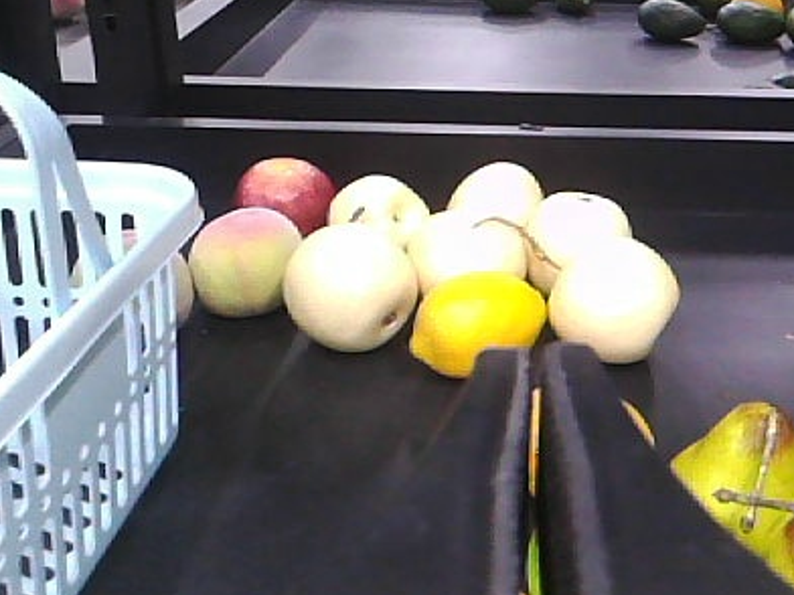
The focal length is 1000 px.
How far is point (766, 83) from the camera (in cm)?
121.3
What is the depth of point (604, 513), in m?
0.081
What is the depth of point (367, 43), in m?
1.340
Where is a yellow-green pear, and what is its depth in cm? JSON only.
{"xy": [752, 450], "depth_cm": 44.6}
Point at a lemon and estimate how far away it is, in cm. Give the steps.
Location: (487, 308)
Endpoints: (412, 349), (536, 289)
Span in pixels = √((536 - 412)² + (349 - 289)²) = 138 px
Actual span ≈ 8.6 cm
Depth = focal length · actual span / span in pixels = 1000 · 8.6 / 138 = 62.3 cm
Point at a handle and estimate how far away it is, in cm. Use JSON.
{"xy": [45, 142], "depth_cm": 38.3}
